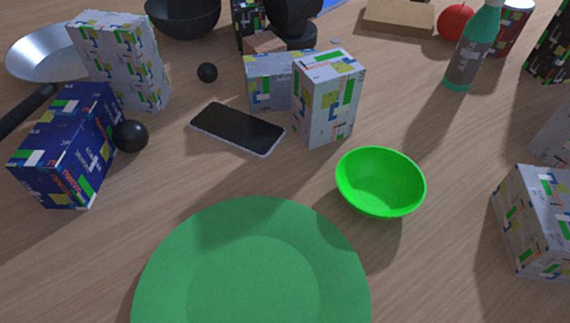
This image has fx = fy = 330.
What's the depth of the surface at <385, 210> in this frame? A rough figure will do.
The depth is 459 mm.
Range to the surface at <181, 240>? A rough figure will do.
I'd say 417 mm.
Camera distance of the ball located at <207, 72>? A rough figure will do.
623 mm or so.
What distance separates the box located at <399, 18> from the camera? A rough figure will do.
Depth: 788 mm.
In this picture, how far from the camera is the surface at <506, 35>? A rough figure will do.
The surface at <506, 35> sits about 679 mm away.
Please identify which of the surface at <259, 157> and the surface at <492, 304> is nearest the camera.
The surface at <492, 304> is nearer the lens.
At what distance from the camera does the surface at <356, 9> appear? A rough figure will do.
Somewhere near 873 mm.
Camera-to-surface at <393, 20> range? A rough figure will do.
778 mm or so.
